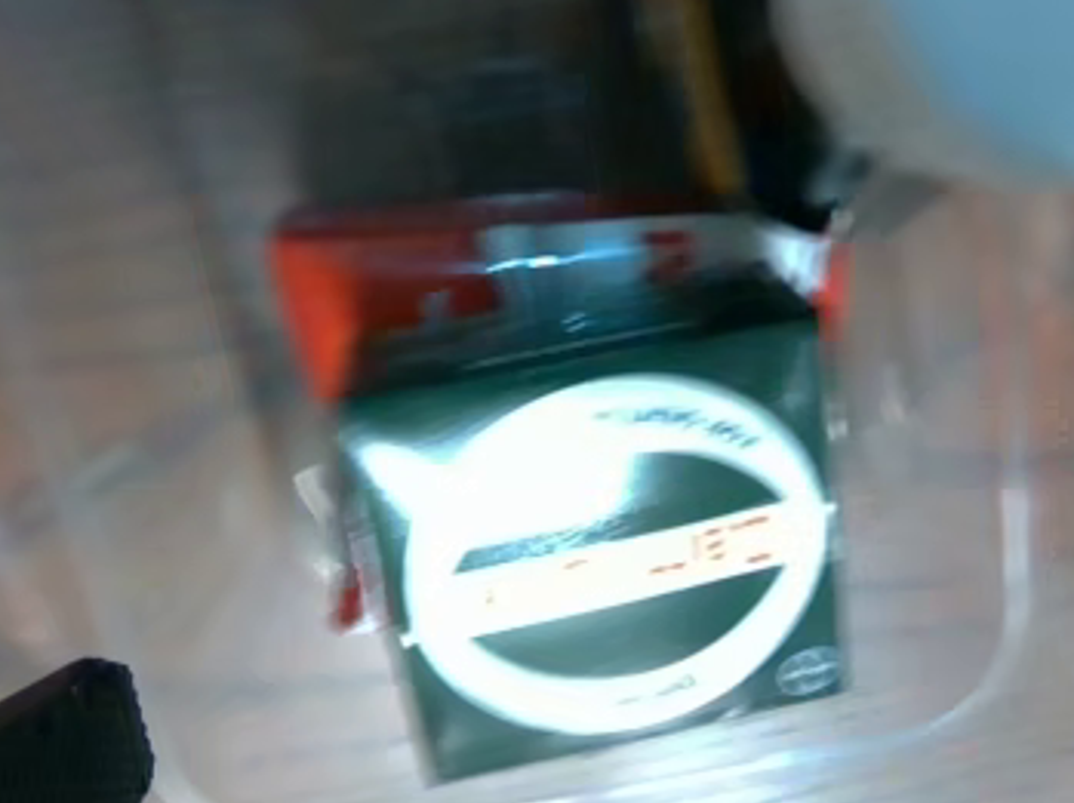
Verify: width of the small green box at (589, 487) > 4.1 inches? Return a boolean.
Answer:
false
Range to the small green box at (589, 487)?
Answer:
141 millimeters
